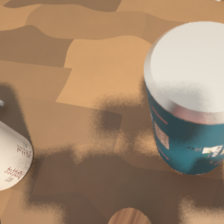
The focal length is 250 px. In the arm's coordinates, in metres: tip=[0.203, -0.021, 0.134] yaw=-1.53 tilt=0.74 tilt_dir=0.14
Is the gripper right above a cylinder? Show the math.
Cylinder: pixel (129, 222)
Spot straight below the gripper: (145, 222)
Offset right in the image ≈ -0.011 m
Offset up in the image ≈ 0.000 m
Image right, in the arm's axes = (cos(yaw), sin(yaw)) = (cos(-1.53), sin(-1.53)) = (0.041, -0.999)
Image up, in the arm's axes = (-sin(yaw), cos(yaw)) = (0.999, 0.041)
Move = offset right × image right + offset up × image up = -0.011 × (0.041, -0.999) + 0.000 × (0.999, 0.041) = (0.000, 0.011) m
Target = tip + move = (0.203, -0.021) + (0.000, 0.011) = (0.203, -0.010) m
Length of the move = √(0.000² + 0.011²) = 0.011 m
Lined up (within 0.02 m)? 0.011 < 0.02, so yes
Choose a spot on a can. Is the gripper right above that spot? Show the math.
Can: pixel (203, 92)
Spot straight below the gripper: (145, 222)
Offset right in the image ≈ 0.037 m
Offset up in the image ≈ 0.052 m
Image right, in the arm's axes = (cos(yaw), sin(yaw)) = (cos(-1.53), sin(-1.53)) = (0.041, -0.999)
Image up, in the arm's axes = (-sin(yaw), cos(yaw)) = (0.999, 0.041)
Move = offset right × image right + offset up × image up = 0.037 × (0.041, -0.999) + 0.052 × (0.999, 0.041) = (0.053, -0.035) m
Target = tip + move = (0.203, -0.021) + (0.053, -0.035) = (0.256, -0.056) m
Length of the move = √(0.053² + (-0.035)²) = 0.064 m
Lined up (within 0.02 m)? 0.064 ≥ 0.02, so no
